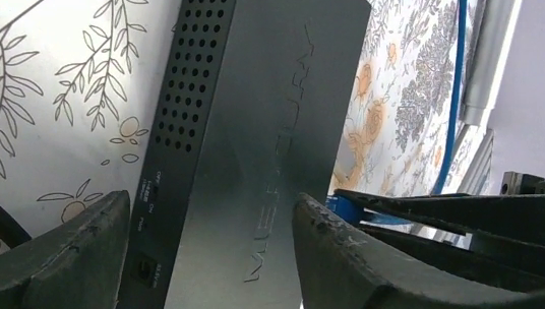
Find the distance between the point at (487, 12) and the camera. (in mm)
478 millimeters
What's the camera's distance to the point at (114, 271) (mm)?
121 millimeters
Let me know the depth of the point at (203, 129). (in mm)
140 millimeters
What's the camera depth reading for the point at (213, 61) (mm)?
141 millimeters
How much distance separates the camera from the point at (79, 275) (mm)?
90 millimeters
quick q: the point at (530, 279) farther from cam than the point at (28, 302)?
yes
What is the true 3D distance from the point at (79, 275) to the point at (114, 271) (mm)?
32 millimeters
